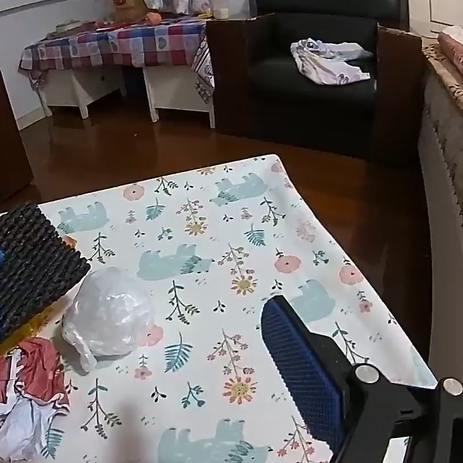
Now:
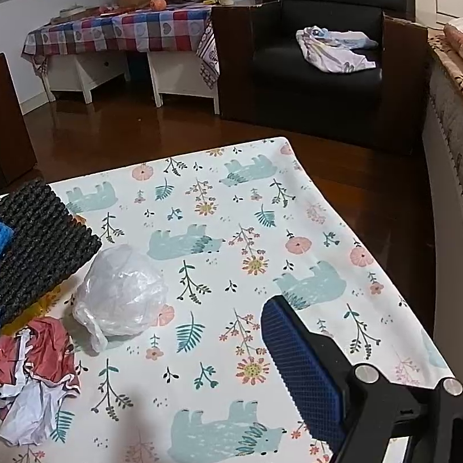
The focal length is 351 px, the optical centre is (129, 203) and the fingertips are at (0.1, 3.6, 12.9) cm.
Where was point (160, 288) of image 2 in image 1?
[148, 309]
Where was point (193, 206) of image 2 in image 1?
[183, 226]
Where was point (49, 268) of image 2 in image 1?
[38, 290]
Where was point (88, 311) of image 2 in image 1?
[77, 332]
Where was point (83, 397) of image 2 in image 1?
[73, 415]
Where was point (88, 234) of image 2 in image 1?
[77, 256]
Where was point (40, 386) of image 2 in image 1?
[31, 405]
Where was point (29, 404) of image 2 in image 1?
[20, 422]
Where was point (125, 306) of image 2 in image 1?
[113, 327]
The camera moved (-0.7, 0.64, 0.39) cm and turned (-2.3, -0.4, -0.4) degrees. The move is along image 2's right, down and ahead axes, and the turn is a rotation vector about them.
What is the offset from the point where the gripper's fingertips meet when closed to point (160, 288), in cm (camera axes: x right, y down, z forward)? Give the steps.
Same point in image 1: (148, 309)
Lens distortion: too large to triangulate
Depth by eye ≈ 22.4 cm
Right of the camera = (x − centre x) × depth / focal length = (160 − 129) × 22.4 / 351 = 2.0 cm
Down from the camera = (y − centre y) × depth / focal length = (288 − 203) × 22.4 / 351 = 5.4 cm
Offset = (right, down, depth) − fingertips = (2.0, 5.4, 22.4) − (0.1, 3.6, 12.9) = (1.9, 1.8, 9.5) cm
Is that point where the fingertips would close? no
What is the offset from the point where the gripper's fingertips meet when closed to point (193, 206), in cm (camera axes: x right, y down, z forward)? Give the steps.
Same point in image 1: (183, 226)
Lens distortion: small
Without the rotation = (183, 226) rotated by (2.3, 0.4, 0.4) degrees = (185, 212)
Parallax in x = 185 − 193 = -8 px, too small to triangulate
Depth by eye ≈ 33.4 cm
Right of the camera = (x − centre x) × depth / focal length = (193 − 129) × 33.4 / 351 = 6.1 cm
Down from the camera = (y − centre y) × depth / focal length = (206 − 203) × 33.4 / 351 = 0.3 cm
Offset = (right, down, depth) − fingertips = (6.1, 0.3, 33.4) − (0.1, 3.6, 12.9) = (6.0, -3.3, 20.5) cm
Is that point where the fingertips would close? no
